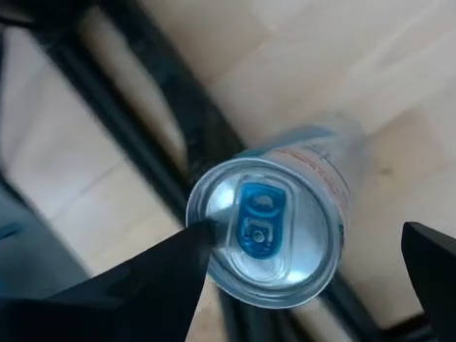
* **offset from gripper axis to the can:** left 10 mm, up 16 mm
